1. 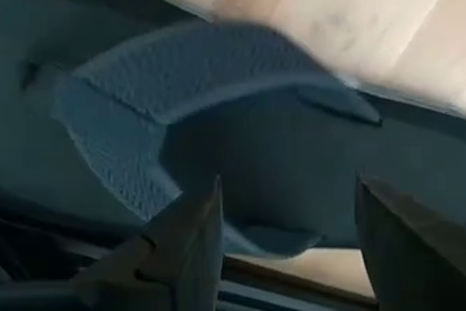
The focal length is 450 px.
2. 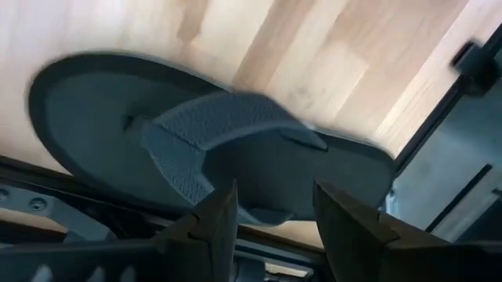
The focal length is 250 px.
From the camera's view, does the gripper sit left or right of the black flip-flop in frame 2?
right

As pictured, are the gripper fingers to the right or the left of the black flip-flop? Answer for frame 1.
right

